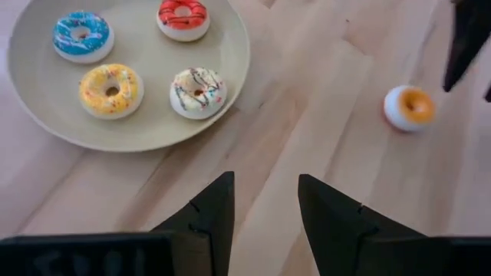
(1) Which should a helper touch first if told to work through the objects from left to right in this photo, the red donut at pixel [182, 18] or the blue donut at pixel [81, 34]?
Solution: the blue donut
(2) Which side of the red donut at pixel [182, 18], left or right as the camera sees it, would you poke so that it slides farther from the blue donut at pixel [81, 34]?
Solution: left
